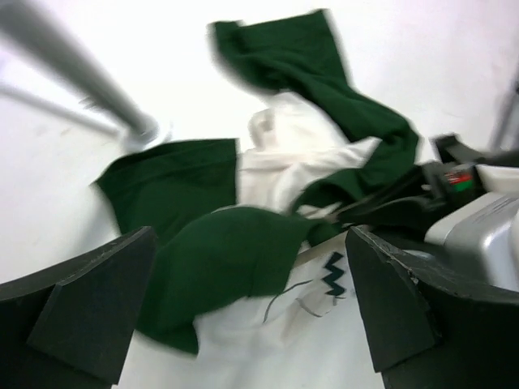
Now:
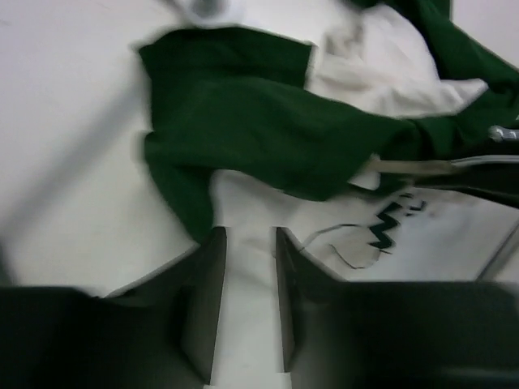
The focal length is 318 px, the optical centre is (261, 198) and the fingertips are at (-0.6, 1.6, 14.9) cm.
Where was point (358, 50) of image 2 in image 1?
[273, 136]
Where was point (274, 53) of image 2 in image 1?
[206, 154]
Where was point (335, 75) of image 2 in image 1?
[257, 166]
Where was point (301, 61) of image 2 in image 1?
[230, 153]
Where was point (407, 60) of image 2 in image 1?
[312, 134]
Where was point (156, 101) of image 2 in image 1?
[120, 220]
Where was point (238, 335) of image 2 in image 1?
out of view
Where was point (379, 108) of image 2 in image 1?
[298, 180]
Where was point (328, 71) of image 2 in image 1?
[250, 164]
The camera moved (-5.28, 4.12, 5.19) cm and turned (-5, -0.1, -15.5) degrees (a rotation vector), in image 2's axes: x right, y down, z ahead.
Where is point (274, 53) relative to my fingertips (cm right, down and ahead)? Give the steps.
Same point in image 1: (206, 154)
Lens distortion: small
Corrected for the turn = (206, 154) rotated by (5, 0.1, 15.5) degrees = (223, 112)
Disparity in y = 112 - 53 = 59 px
Pixels from centre = 112 - 198 = -86 px
Depth = (focal length * move down - pixels from centre * move ahead) / disparity = (318 * 4.12 - (-86) * 5.19) / 59 = (1310.16 - (-446.34)) / 59 = 1756.5 / 59 = 29.8 cm
Right of the camera = (x - centre x) * depth / focal length = (274 - 261) * 29.8 / 318 = 1.2 cm
Down from the camera = (y - centre y) * depth / focal length = (53 - 198) * 29.8 / 318 = -13.6 cm
From the fingertips = (right, down, depth) - fingertips = (1.2, -13.6, 29.8) - (-0.6, 1.6, 14.9) = (1.8, -15.2, 14.9) cm
Would the fingertips close on that exact spot? no
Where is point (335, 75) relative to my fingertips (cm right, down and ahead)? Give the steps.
Same point in image 1: (257, 166)
Lens distortion: small
Corrected for the turn = (257, 166) rotated by (5, 0.1, 15.5) degrees = (270, 138)
Disparity in x = 270 - 335 = -65 px
Pixels from centre = 270 - 261 = 9 px
Depth = (focal length * move right - pixels from centre * move ahead) / disparity = (318 * (-5.28) - 9 * 5.19) / (-65) = (-1679.04 - 46.71) / (-65) = -1725.75 / (-65) = 26.6 cm
Right of the camera = (x - centre x) * depth / focal length = (335 - 261) * 26.6 / 318 = 6.2 cm
Down from the camera = (y - centre y) * depth / focal length = (75 - 198) * 26.6 / 318 = -10.3 cm
From the fingertips = (right, down, depth) - fingertips = (6.2, -10.3, 26.6) - (-0.6, 1.6, 14.9) = (6.8, -11.9, 11.7) cm
Would the fingertips close on that exact spot? no
